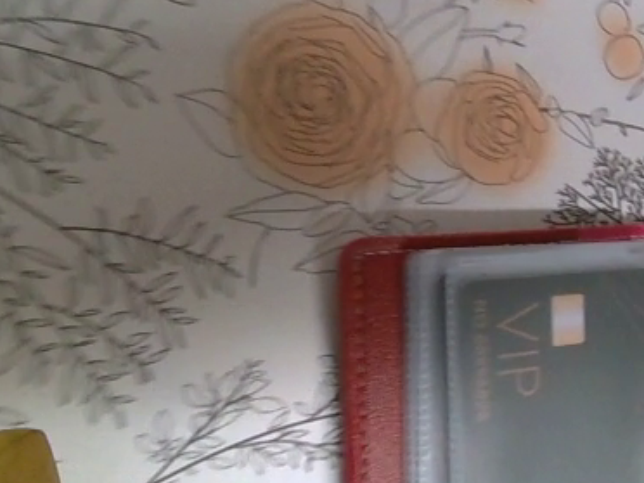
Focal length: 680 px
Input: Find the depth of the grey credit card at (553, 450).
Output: Estimated at 6.0 inches.
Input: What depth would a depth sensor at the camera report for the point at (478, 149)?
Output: It's roughly 5.9 inches from the lens.
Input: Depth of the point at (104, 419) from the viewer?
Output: The camera is 5.1 inches from the point at (104, 419).
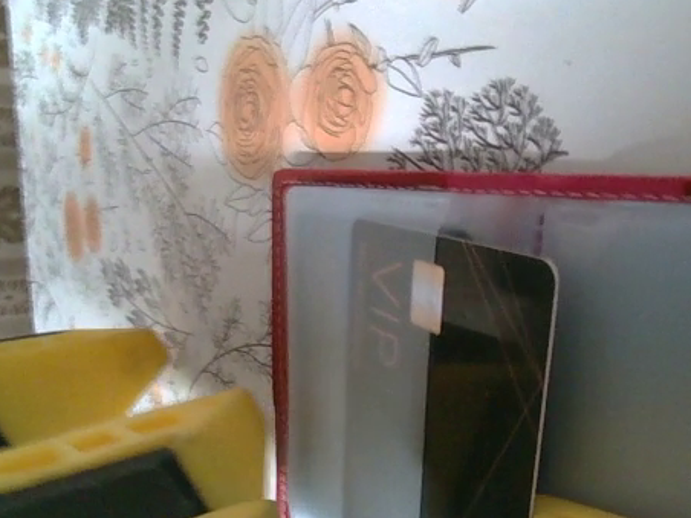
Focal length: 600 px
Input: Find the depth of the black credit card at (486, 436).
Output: Estimated at 3.6 inches.
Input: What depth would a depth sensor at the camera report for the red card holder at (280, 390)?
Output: It's roughly 6.5 inches from the lens.
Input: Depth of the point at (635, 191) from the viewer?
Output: The camera is 3.1 inches from the point at (635, 191).
